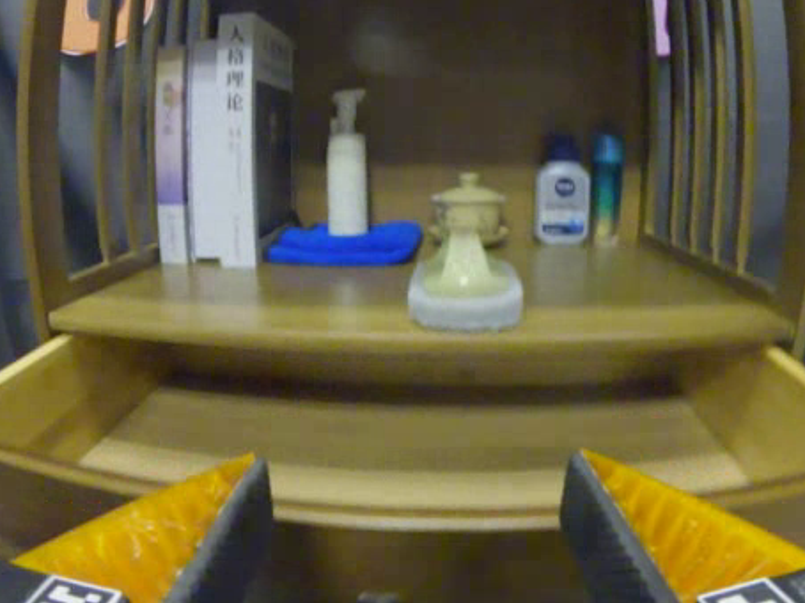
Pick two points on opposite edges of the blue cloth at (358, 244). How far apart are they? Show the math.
Actual size: about 14.9 cm
Edge pixels: (268, 249), (420, 241)
Size in pixels = sqrt((420 - 268)^2 + (249 - 241)^2) = 152 px
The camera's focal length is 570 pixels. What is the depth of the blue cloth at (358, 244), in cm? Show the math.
Distance from the camera = focal length * actual size / size in pixels = 570 * 14.9 / 152 = 55.9 cm
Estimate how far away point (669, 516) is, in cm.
10.5
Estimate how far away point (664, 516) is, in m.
0.105
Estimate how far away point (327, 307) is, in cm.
39.9
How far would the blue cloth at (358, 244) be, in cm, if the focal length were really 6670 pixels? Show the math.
Distance from the camera = focal length * actual size / size in pixels = 6670 * 14.9 / 152 = 653.8 cm
